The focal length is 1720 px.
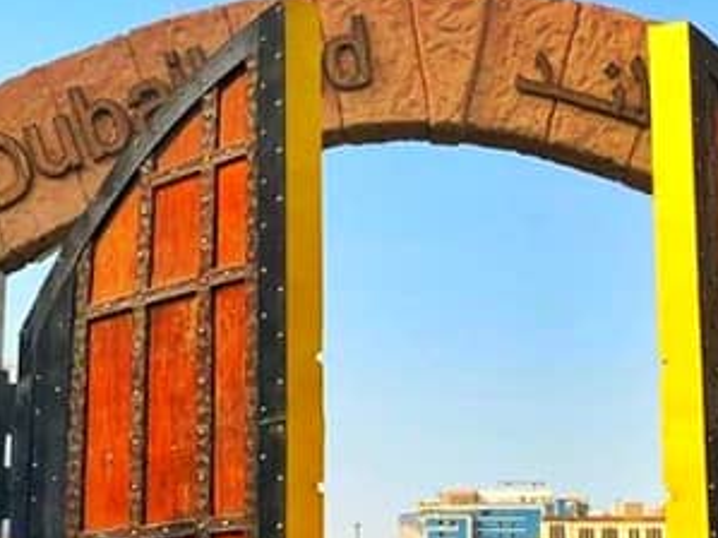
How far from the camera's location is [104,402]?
12.1 metres

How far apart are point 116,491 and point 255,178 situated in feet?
7.95

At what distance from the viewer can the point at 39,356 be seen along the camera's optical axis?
41.4ft

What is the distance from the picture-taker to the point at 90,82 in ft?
43.7

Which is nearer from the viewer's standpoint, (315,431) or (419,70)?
(315,431)

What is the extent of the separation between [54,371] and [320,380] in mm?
2798

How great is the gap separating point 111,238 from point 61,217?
841 mm

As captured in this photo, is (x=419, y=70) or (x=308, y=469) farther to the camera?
(x=419, y=70)

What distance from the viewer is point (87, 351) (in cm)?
1236

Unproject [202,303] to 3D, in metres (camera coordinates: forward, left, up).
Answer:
(11.40, 1.03, -0.23)

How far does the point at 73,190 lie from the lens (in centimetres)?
1318

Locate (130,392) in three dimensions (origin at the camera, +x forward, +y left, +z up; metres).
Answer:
(11.90, 1.57, -0.85)

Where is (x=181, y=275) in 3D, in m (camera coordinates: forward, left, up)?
(11.75, 1.21, -0.04)

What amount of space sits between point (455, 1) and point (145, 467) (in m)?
4.47

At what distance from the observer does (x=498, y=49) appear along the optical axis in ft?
44.2

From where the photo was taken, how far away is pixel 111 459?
11912 mm

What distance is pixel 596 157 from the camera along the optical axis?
13.5m

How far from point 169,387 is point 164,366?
0.55 feet

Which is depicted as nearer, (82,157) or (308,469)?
(308,469)

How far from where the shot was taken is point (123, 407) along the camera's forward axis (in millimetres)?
11954

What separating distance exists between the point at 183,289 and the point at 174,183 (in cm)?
84
